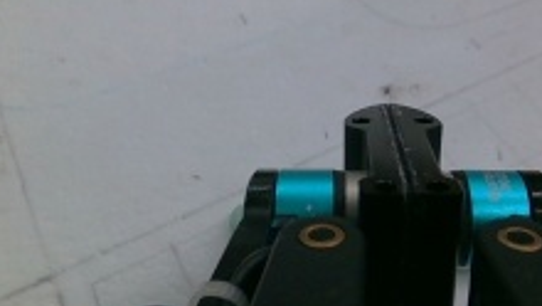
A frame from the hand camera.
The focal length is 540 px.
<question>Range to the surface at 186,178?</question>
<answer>Roughly 14.8 cm.</answer>
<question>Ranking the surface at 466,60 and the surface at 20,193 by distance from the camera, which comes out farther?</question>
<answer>The surface at 466,60.</answer>
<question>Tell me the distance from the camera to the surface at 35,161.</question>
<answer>Roughly 15.2 cm.</answer>
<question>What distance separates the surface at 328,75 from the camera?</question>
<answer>Roughly 17.2 cm.</answer>
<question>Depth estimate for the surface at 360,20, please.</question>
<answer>Roughly 18.8 cm.</answer>
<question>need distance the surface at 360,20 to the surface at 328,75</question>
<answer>Roughly 3.1 cm.</answer>
